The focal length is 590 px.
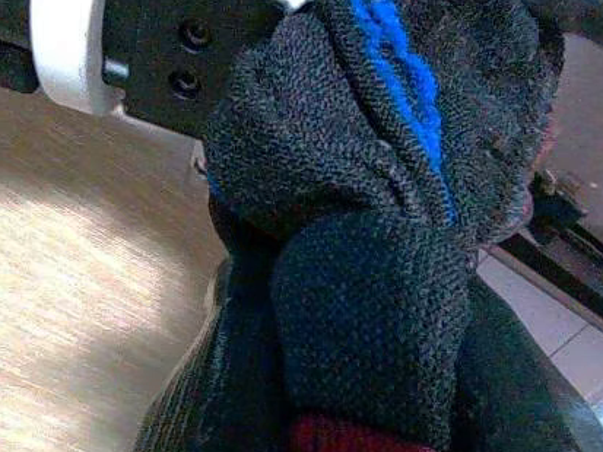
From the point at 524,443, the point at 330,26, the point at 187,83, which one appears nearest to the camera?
the point at 524,443

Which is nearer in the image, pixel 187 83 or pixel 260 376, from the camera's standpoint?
pixel 260 376

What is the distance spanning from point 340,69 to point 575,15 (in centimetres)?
5.2

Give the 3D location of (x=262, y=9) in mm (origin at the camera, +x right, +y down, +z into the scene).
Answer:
(-6, -34, 91)

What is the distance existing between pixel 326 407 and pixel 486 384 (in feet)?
0.055

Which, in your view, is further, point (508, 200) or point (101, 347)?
point (101, 347)

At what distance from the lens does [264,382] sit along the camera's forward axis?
2.37 inches

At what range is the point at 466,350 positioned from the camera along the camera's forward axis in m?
0.064

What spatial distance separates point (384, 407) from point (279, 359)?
1.2 cm

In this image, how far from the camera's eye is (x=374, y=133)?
7.0 cm

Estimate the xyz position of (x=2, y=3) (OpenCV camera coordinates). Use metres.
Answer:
(-0.050, -0.037, 0.098)

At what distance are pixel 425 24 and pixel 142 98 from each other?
0.180 feet

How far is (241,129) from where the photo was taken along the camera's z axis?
2.77 inches

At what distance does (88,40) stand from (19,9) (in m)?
0.012

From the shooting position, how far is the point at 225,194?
0.247 feet

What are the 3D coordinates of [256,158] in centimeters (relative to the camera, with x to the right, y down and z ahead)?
(-0.5, -0.8, 6.9)

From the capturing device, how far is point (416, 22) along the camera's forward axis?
0.259 feet

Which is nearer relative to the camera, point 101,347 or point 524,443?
point 524,443

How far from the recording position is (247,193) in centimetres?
7.2

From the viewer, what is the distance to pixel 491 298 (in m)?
0.075

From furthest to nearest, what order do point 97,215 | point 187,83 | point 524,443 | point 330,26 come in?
point 97,215 > point 187,83 > point 330,26 > point 524,443

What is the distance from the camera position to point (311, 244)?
6.5 centimetres

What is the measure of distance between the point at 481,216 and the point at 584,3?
0.050m
